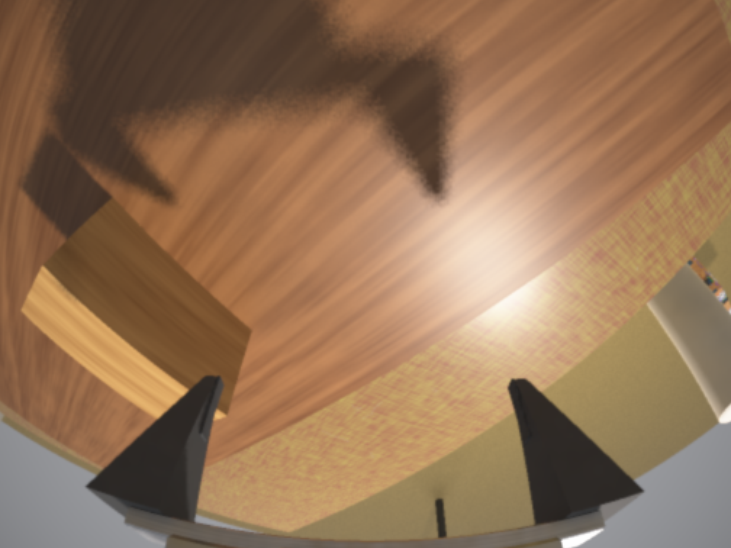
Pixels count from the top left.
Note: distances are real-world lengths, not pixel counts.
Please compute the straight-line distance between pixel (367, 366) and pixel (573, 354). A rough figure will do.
Measured point to point, pixel (367, 366) and pixel (573, 354) are 13cm apart.

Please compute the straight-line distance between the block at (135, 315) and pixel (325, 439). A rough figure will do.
Measured point to point, the block at (135, 315) and pixel (325, 439) are 18cm apart.

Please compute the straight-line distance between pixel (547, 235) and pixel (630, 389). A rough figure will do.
Measured point to point, pixel (547, 235) and pixel (630, 389) are 229cm apart.

